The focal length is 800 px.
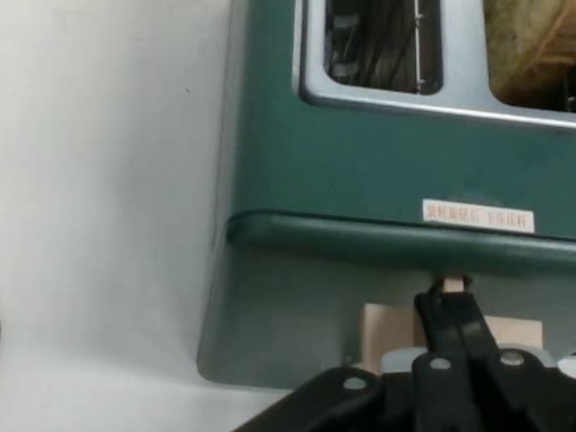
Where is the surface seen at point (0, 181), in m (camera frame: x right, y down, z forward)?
(-0.133, -0.016, 0.380)

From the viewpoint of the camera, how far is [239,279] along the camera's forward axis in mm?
228

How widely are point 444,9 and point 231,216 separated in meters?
0.093

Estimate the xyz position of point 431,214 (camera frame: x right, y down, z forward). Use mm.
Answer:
(38, 0, 212)

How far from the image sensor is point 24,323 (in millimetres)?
353

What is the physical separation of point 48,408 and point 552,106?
0.234m

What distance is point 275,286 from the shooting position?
231 mm

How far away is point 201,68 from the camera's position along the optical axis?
0.426m

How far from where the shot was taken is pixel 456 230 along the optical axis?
211 mm

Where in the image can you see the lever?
[455, 284]

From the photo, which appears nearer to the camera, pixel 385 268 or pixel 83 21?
pixel 385 268

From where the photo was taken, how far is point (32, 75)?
1.336 feet

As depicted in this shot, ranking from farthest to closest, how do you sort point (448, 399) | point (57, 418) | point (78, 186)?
point (78, 186) > point (57, 418) > point (448, 399)

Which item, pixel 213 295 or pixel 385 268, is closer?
pixel 385 268

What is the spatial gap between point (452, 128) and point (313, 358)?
4.51 inches

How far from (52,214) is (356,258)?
20.9cm

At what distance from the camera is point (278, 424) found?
0.130 metres

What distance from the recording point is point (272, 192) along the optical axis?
0.210 metres
